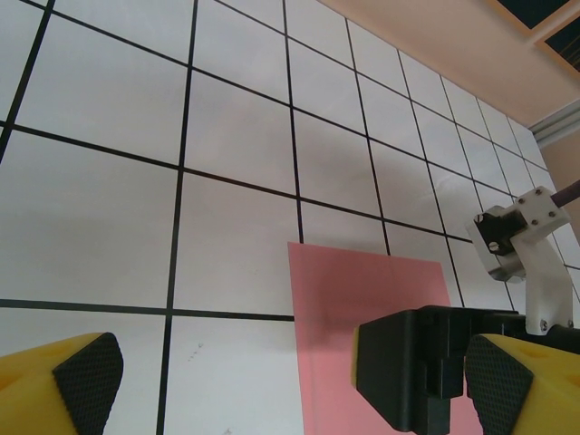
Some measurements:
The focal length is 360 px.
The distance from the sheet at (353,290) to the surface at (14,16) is three hundred six millimetres.
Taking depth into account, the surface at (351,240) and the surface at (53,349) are two hundred sixty-one millimetres apart.
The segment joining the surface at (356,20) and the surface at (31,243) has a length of four hundred seventy-eight millimetres.
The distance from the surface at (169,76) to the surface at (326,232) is one hundred seventy-eight millimetres.
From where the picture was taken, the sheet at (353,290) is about two hundred ninety-six millimetres away.
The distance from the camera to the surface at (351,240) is three hundred seventeen millimetres.
